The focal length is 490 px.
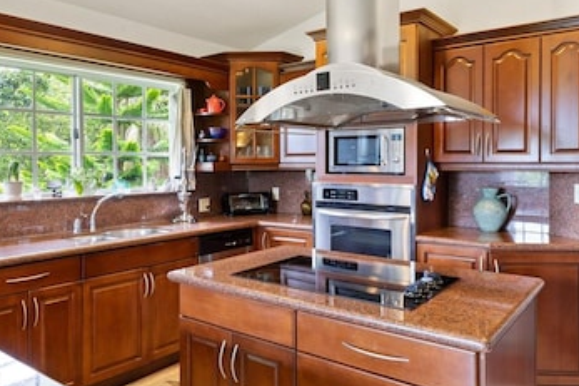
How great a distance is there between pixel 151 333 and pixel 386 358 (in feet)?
6.81

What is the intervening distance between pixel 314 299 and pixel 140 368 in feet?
6.45

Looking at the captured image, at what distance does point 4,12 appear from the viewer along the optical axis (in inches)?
114

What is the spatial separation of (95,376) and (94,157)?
156 centimetres

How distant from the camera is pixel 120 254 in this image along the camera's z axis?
3.03m

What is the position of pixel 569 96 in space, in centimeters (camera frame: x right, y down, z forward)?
(172, -61, 316)

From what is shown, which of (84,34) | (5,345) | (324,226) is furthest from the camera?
(324,226)

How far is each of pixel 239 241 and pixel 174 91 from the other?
1395 millimetres

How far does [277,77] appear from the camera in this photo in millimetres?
4310

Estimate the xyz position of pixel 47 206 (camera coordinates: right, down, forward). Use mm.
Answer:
(-1652, 87, 3238)

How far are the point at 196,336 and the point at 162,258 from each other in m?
1.32

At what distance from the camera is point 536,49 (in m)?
3.25

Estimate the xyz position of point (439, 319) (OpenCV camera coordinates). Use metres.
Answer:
(0.44, 0.37, 1.57)

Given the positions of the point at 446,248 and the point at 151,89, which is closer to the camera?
the point at 446,248

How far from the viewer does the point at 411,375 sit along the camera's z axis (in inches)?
61.9

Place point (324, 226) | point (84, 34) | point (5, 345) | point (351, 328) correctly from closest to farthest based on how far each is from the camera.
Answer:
point (351, 328)
point (5, 345)
point (84, 34)
point (324, 226)

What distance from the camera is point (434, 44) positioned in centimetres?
359

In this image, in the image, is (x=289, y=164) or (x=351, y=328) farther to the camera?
(x=289, y=164)

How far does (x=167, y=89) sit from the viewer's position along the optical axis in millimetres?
4133

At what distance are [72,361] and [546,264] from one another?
9.30 feet

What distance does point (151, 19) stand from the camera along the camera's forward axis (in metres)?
3.75

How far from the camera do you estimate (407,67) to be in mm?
3381

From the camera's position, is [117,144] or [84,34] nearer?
[84,34]
